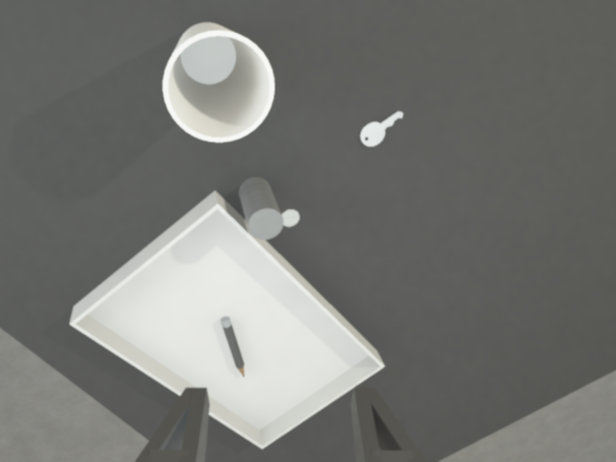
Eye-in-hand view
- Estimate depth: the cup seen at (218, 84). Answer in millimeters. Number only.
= 427
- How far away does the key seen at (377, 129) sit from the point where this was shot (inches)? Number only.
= 19.3
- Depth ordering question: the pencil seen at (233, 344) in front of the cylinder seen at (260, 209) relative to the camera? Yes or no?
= no
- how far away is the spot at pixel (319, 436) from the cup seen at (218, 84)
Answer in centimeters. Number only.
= 51.4
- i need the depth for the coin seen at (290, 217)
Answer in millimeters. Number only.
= 518
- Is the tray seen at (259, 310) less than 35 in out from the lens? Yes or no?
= yes
